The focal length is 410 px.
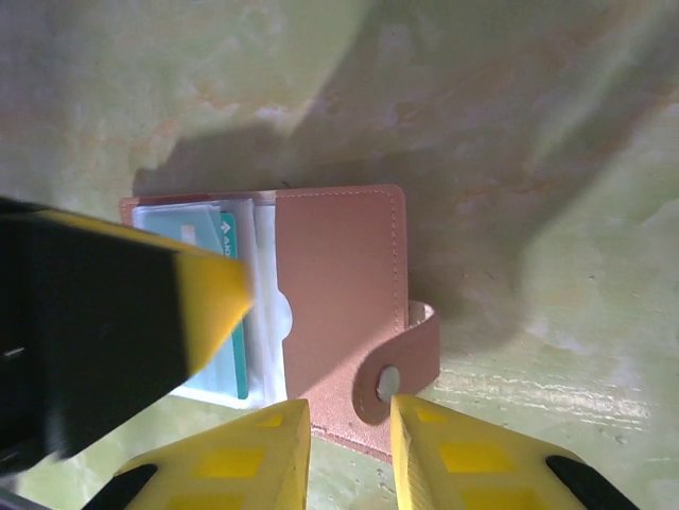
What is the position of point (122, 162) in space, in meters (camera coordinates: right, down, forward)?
(-0.116, -0.049, 0.217)

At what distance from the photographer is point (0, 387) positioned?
9.4cm

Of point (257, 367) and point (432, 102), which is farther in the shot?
point (257, 367)

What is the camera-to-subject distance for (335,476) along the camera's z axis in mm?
193

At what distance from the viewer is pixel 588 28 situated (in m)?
0.128

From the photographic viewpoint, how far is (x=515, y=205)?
0.144 metres

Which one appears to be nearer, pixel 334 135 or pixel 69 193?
pixel 334 135

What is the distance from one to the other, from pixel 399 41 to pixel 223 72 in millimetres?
81

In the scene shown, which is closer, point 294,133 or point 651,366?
point 651,366

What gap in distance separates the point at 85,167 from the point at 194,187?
3.14 inches

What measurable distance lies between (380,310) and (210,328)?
5.6cm

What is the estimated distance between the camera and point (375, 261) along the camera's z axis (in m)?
0.147

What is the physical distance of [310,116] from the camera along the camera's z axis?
170mm

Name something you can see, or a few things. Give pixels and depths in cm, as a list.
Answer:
- teal credit card [240,367]: 18.7 cm
- snap strap [402,367]: 11.5 cm

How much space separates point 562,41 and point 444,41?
1.50 inches

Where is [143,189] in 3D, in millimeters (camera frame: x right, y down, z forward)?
(-103, -34, 213)

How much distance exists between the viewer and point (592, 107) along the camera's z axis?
0.130 metres

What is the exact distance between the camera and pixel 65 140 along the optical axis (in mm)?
232
